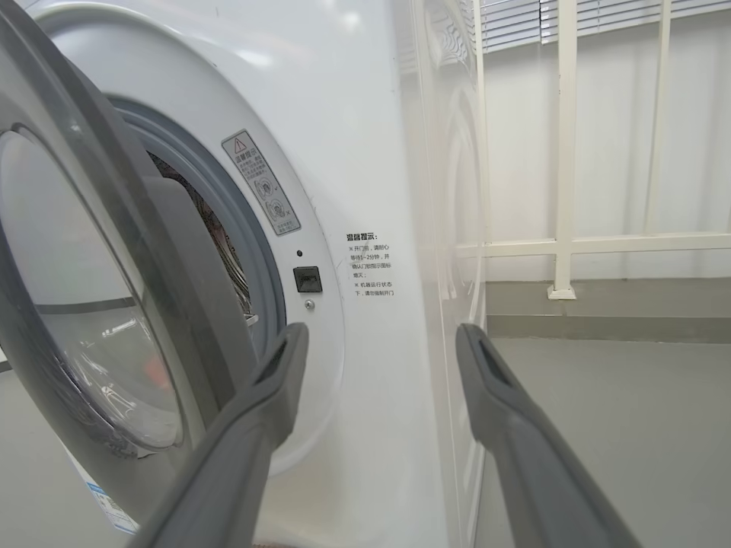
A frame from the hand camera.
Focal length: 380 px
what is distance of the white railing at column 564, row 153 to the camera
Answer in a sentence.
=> From the viewpoint of this photo, the white railing at column 564, row 153 is 90.0 cm away.
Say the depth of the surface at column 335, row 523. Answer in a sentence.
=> The surface at column 335, row 523 is at a depth of 38.5 cm.
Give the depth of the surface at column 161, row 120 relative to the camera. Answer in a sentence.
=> In this image, the depth of the surface at column 161, row 120 is roughly 29.9 cm.
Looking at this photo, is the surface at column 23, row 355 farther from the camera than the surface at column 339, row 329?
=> yes
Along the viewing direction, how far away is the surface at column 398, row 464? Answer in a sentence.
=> The z-distance from the camera to the surface at column 398, row 464 is 32.2 cm.
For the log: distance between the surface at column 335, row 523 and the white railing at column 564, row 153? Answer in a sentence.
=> The segment joining the surface at column 335, row 523 and the white railing at column 564, row 153 has a length of 92.0 cm.
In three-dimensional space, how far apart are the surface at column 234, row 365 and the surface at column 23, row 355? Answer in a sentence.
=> From the surface at column 234, row 365 to the surface at column 23, row 355 it is 41.0 cm.
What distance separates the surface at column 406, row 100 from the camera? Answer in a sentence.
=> Along the camera's viewing axis, the surface at column 406, row 100 is 22.4 cm out.
